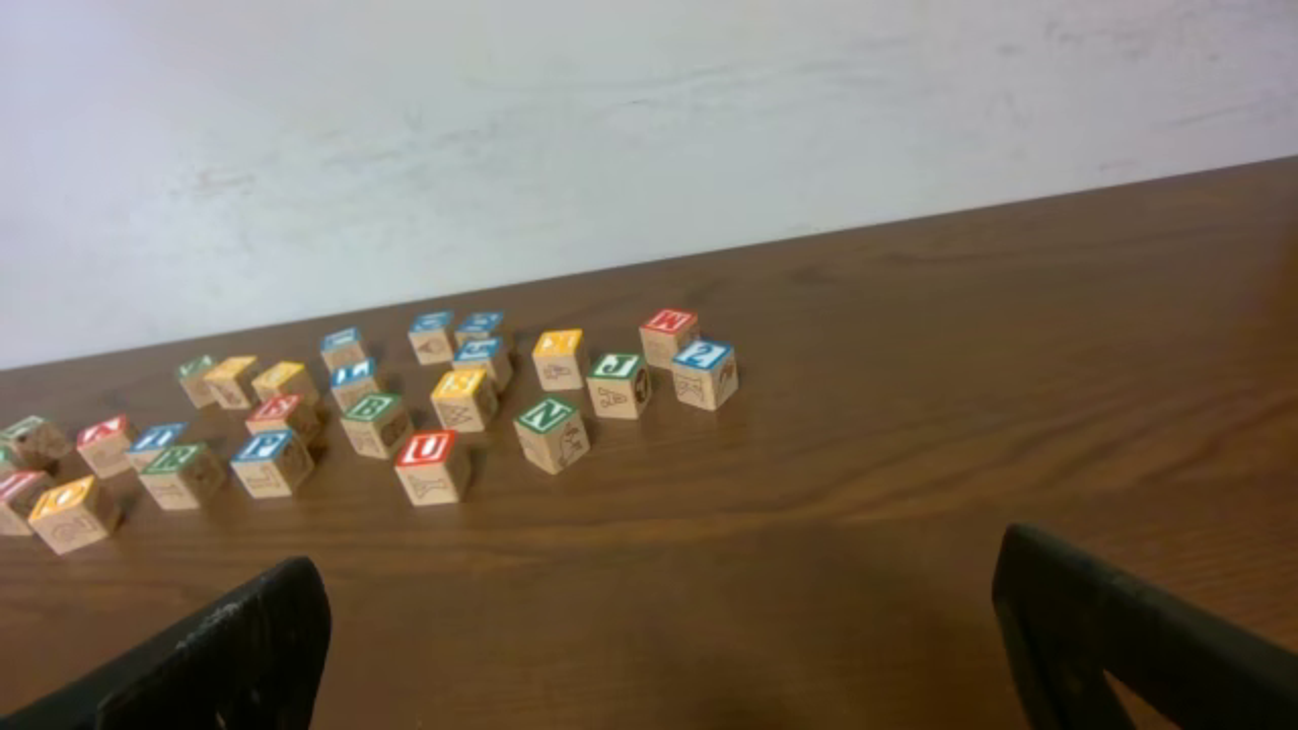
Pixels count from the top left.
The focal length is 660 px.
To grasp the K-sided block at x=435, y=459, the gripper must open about 40mm.
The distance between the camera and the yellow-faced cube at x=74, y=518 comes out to 395mm.
